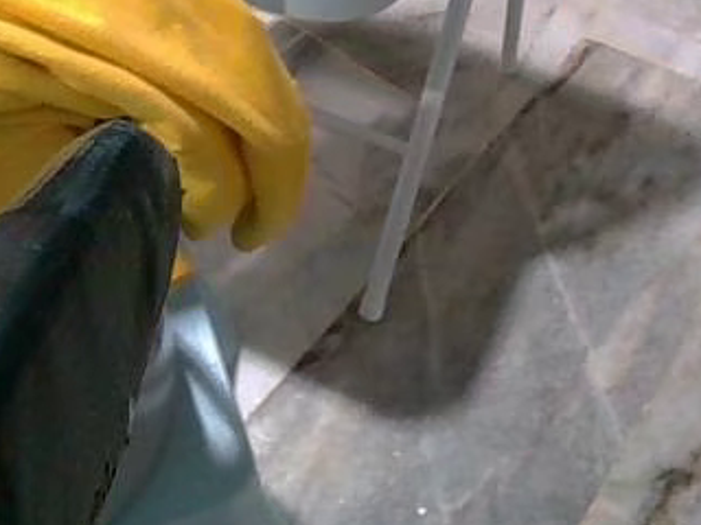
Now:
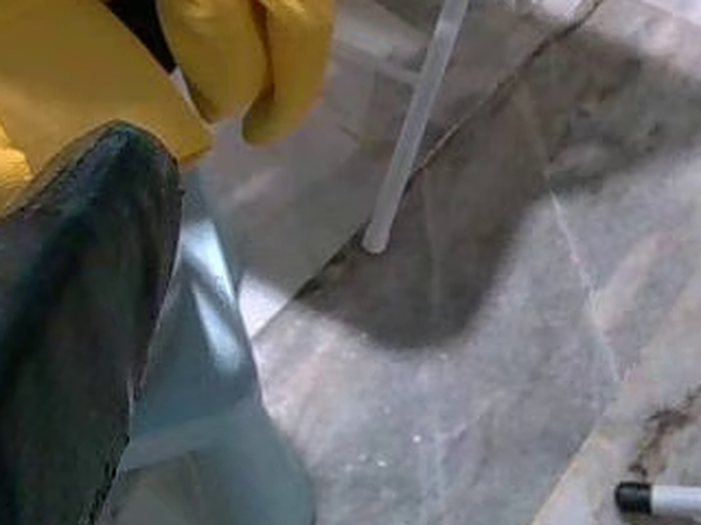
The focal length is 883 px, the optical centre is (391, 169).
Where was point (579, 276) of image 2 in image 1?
[577, 335]
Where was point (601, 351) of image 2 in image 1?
[603, 411]
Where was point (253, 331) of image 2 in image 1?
[251, 410]
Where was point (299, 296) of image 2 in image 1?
[297, 368]
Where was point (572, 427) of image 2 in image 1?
[578, 491]
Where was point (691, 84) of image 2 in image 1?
[679, 134]
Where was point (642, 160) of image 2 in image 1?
[635, 214]
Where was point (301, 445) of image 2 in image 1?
[304, 523]
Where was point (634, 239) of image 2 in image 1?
[630, 294]
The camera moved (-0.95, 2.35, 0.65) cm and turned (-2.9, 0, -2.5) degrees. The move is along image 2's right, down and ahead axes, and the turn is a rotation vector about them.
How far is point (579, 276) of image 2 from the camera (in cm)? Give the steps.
Same point in image 1: (577, 335)
Lens distortion: small
Corrected for the turn = (577, 335) rotated by (2.9, 0, 2.5) degrees = (569, 297)
Parallax in y = 297 − 276 = 21 px
Pixels from centre = 297 − 169 = 128 px
Depth = (focal length × move down − pixels from centre × move ahead) / parallax = (883 × 2.35 − 128 × 0.65) / 21 = (2075.05 − 83.2) / 21 = 1991.85 / 21 = 94.8 cm
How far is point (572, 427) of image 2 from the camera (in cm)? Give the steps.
Same point in image 1: (578, 491)
Lens distortion: small
Corrected for the turn = (578, 491) rotated by (2.9, 0, 2.5) degrees = (562, 449)
Parallax in y = 449 − 427 = 22 px
Pixels from centre = 449 − 169 = 280 px
Depth = (focal length × move down − pixels from centre × move ahead) / parallax = (883 × 2.35 − 280 × 0.65) / 22 = (2075.05 − 182) / 22 = 1893.05 / 22 = 86.0 cm
